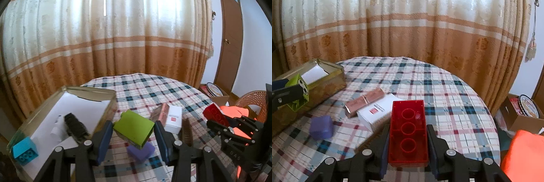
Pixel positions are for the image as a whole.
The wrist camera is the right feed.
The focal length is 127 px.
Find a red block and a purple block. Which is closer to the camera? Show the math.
Red block: pixel (408, 132), depth ≈ 10.8 cm
Purple block: pixel (321, 127), depth ≈ 16.4 cm
Comparison: 10.8 < 16.4
Closer: red block
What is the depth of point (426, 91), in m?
0.29
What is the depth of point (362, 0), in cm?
48.5
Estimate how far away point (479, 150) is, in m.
0.15
